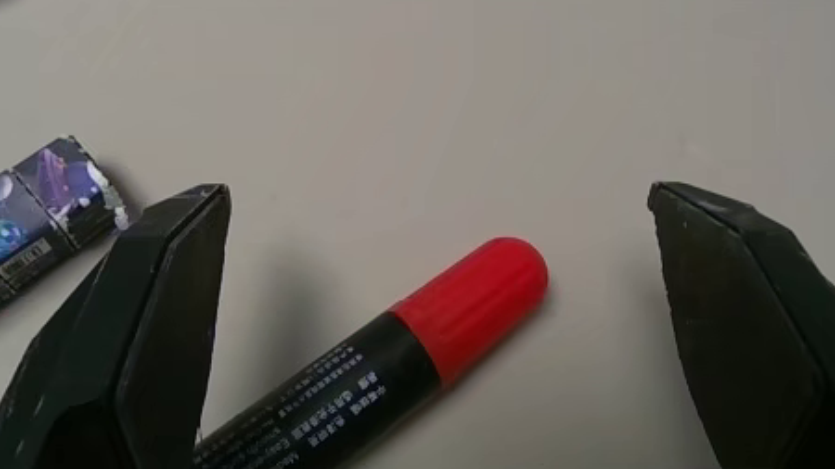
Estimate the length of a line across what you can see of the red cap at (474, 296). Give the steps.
Physical size ≈ 1.6 cm
Endpoints: (453, 268), (504, 336)
Size in the image = sqrt((504 - 453)^2 + (336 - 268)^2) = 85 px
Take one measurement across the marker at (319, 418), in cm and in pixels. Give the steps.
Physical size ≈ 1.7 cm
Endpoints: (289, 379), (349, 457)
Size in the image = sqrt((349 - 289)^2 + (457 - 379)^2) = 98 px
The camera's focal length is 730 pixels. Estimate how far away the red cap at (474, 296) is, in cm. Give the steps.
Depth = focal length * physical size / size in the image = 730 * 1.6 / 85 = 13.7 cm
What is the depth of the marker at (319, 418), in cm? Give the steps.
Depth = focal length * physical size / size in the image = 730 * 1.7 / 98 = 12.7 cm
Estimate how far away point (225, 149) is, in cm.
16.3
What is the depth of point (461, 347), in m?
0.14
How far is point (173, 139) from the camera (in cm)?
16.3
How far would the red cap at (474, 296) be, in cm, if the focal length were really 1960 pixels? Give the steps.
Depth = focal length * physical size / size in the image = 1960 * 1.6 / 85 = 36.9 cm
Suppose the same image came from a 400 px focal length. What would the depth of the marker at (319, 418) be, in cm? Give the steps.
Depth = focal length * physical size / size in the image = 400 * 1.7 / 98 = 6.9 cm
